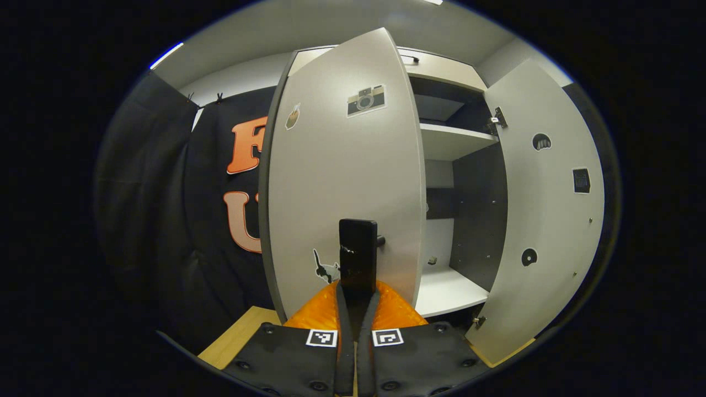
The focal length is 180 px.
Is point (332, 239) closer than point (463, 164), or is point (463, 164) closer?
point (332, 239)

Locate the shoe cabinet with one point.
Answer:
(442, 66)

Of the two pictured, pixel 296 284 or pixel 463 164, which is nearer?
pixel 296 284

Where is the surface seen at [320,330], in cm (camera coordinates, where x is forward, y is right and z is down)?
(6.3, -1.6, 7.1)

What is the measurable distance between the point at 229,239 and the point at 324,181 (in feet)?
2.932

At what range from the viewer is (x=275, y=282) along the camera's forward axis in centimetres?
25.5

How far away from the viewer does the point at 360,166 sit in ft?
0.532

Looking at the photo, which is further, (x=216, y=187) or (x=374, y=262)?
(x=216, y=187)

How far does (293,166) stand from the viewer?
0.221 m

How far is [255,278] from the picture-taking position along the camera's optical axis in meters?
0.778

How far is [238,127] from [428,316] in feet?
3.950

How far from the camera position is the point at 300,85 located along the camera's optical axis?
232 mm

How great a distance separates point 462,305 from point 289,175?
18.78 inches

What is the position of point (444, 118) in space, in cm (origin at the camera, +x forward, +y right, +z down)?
(54.1, 35.6, -36.2)

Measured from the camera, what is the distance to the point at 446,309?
291 millimetres

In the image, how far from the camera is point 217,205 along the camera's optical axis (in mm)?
752

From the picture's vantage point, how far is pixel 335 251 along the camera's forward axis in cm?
17.3

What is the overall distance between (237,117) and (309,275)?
106.4 centimetres
